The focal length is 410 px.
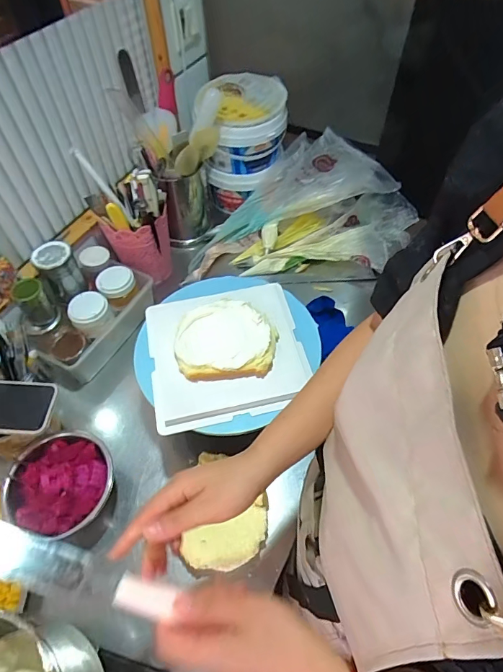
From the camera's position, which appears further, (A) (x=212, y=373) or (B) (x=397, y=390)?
(A) (x=212, y=373)

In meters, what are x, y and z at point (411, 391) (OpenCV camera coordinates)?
(0.097, 0.034, 0.246)

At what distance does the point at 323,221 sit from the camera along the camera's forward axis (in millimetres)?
981

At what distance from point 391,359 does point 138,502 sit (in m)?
0.533

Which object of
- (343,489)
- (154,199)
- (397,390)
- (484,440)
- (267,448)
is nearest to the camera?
(484,440)

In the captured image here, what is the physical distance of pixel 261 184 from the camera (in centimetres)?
96.7

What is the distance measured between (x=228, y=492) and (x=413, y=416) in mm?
195

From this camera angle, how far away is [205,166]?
0.948 m

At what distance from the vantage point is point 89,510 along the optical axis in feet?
1.889

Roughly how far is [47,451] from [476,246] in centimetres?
63.4

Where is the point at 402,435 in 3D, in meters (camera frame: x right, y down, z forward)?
(0.092, 0.061, 0.247)

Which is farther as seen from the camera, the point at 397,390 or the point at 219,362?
the point at 219,362

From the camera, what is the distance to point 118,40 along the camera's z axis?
0.768m

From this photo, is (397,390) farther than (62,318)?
No

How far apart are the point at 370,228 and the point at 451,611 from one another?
0.822 metres

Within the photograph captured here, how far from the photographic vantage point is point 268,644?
1.033ft

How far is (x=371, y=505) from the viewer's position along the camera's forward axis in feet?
0.879

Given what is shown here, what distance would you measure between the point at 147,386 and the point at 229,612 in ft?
1.130

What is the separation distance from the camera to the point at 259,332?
62.1 cm

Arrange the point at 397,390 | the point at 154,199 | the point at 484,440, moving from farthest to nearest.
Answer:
1. the point at 154,199
2. the point at 397,390
3. the point at 484,440

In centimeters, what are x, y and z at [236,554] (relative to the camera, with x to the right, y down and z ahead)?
(-2.2, 31.1, 57.7)

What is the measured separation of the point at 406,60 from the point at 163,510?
98.6 centimetres

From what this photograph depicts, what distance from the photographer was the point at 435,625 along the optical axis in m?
0.197
